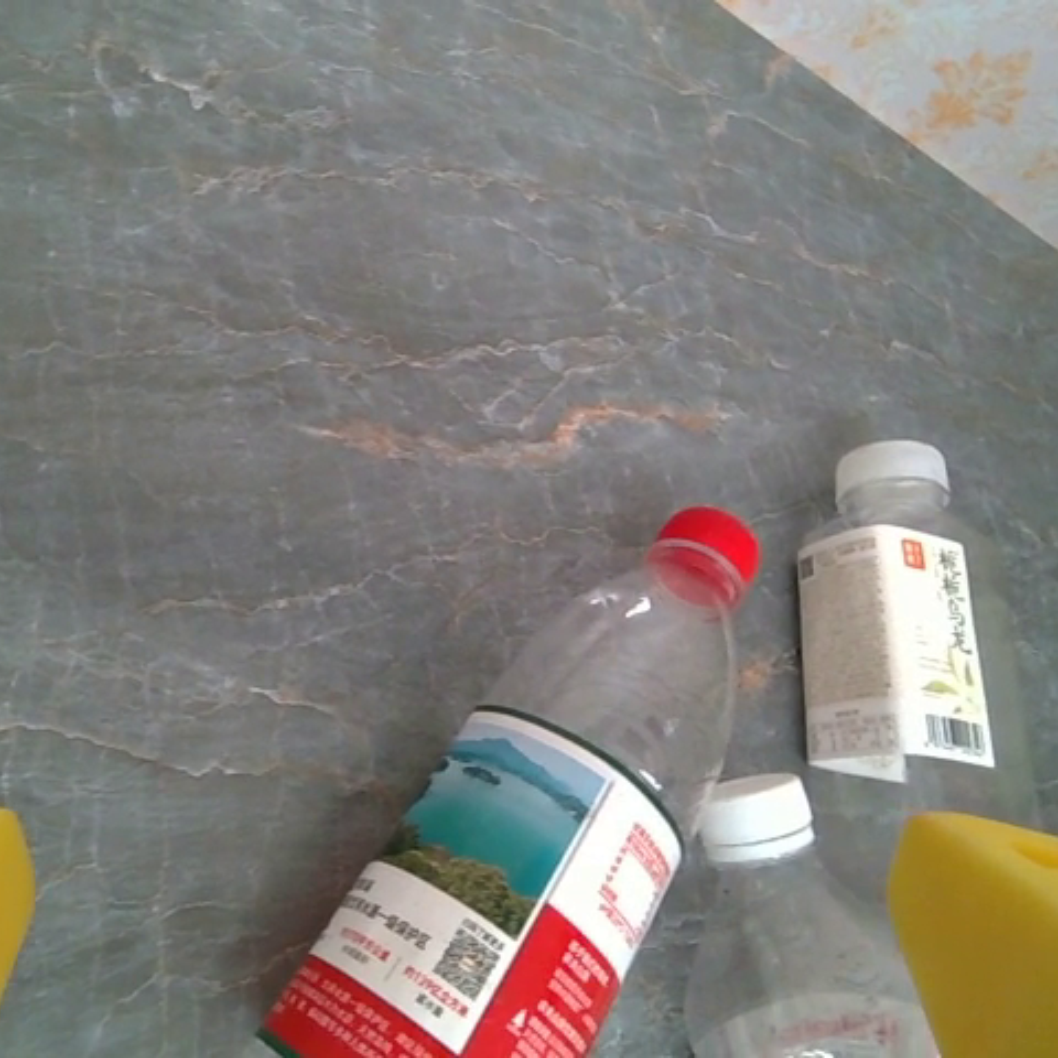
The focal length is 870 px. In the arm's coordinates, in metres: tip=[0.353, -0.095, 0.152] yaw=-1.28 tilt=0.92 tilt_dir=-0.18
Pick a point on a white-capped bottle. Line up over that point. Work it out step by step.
White-capped bottle: at (915, 726)
Going straight down, the gripper lands at: (173, 844)
Error right in the image ≈ 0.220 m
Error up in the image ≈ 0.032 m
Image right, in the arm's axes = (cos(yaw), sin(yaw)) = (cos(-1.28), sin(-1.28)) = (0.287, -0.958)
Image up, in the arm's axes = (-sin(yaw), cos(yaw)) = (0.958, 0.287)
Move = error right × image right + error up × image up = 0.220 × (0.287, -0.958) + 0.032 × (0.958, 0.287) = (0.094, -0.202) m
Goal = tip + move = (0.353, -0.095) + (0.094, -0.202) = (0.447, -0.297) m
Length of the move = √(0.094² + (-0.202)²) = 0.223 m
Lined up before moving (within 0.02 m)? 0.223 ≥ 0.02, so no
